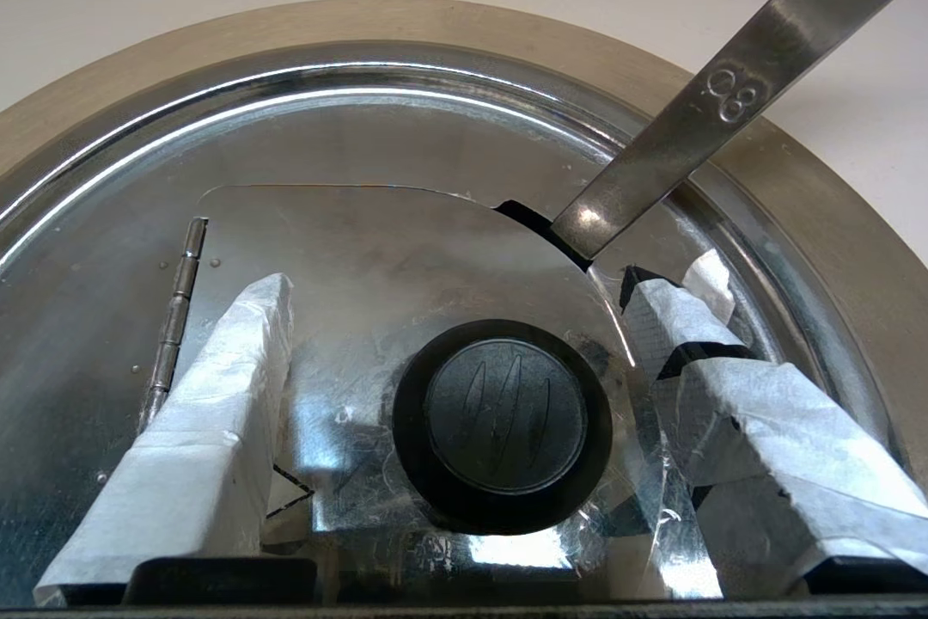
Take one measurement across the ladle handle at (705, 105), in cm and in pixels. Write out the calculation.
Physical size ~ 1.5 cm
Opposite edges: (687, 85), (733, 137)
Size in the image = sqrt((733 - 687)**2 + (137 - 85)**2) = 69 px
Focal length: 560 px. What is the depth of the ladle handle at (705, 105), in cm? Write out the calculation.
Depth = focal length * physical size / size in the image = 560 * 1.5 / 69 = 12.2 cm
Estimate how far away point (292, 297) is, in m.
0.109
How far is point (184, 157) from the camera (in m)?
0.158
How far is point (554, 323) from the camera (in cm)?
10.7
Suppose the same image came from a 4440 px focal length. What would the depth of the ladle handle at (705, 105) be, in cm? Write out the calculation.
Depth = focal length * physical size / size in the image = 4440 * 1.5 / 69 = 96.5 cm
